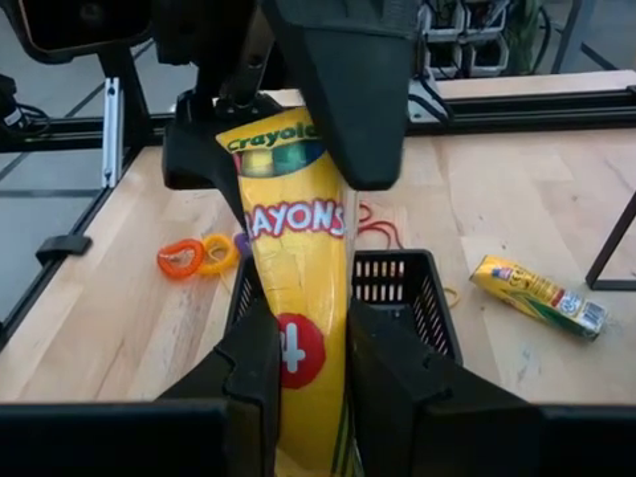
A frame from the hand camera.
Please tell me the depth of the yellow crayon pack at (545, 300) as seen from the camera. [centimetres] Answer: 33.1 centimetres
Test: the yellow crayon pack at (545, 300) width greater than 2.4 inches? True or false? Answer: False
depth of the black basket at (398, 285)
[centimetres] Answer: 36.0 centimetres
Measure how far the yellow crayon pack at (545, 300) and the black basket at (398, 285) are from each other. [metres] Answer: 0.111 metres
